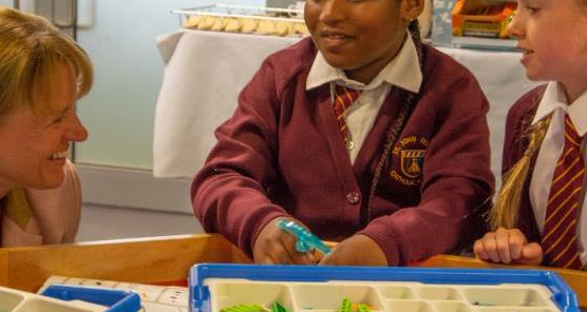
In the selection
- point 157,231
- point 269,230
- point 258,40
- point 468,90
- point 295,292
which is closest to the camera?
point 295,292

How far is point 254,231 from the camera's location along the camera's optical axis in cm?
140

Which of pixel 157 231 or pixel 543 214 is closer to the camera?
pixel 543 214

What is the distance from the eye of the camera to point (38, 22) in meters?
1.47

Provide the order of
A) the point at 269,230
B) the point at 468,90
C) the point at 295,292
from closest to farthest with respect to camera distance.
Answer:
the point at 295,292
the point at 269,230
the point at 468,90

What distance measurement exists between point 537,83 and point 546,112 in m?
1.14

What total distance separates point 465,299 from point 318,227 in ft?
1.90

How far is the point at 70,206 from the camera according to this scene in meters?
1.60

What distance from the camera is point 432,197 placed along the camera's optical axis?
1.52 metres

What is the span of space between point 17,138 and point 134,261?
0.78 feet

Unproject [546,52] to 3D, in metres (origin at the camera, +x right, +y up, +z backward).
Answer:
(0.35, 0.14, -1.48)

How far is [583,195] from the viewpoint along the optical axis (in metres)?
1.46

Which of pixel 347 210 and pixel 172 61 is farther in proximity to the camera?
pixel 172 61

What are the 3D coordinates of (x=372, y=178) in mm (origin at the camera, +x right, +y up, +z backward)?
(119, -34, -1618)

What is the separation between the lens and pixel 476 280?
1.11 meters

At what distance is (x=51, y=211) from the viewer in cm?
155

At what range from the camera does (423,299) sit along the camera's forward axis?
1.04 metres

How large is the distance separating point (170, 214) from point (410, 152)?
2493 mm

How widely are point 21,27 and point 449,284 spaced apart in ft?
2.29

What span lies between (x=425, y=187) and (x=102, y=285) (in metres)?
0.50

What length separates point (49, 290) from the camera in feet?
3.37

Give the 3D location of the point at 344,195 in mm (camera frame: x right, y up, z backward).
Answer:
(77, -60, -1607)

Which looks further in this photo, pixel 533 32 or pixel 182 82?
pixel 182 82
